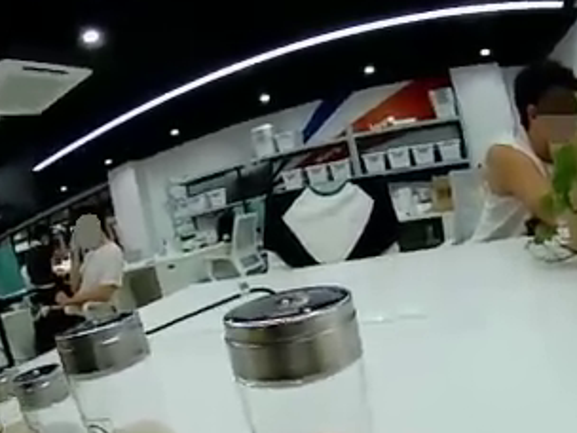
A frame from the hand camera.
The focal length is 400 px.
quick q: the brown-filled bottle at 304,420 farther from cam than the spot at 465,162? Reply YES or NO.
NO

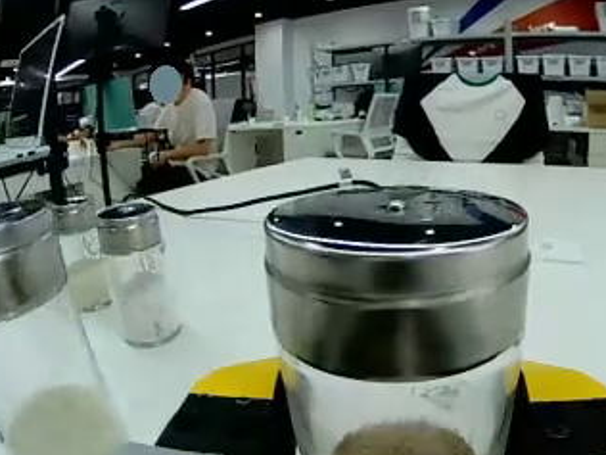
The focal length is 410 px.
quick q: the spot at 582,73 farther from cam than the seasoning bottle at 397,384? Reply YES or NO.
YES

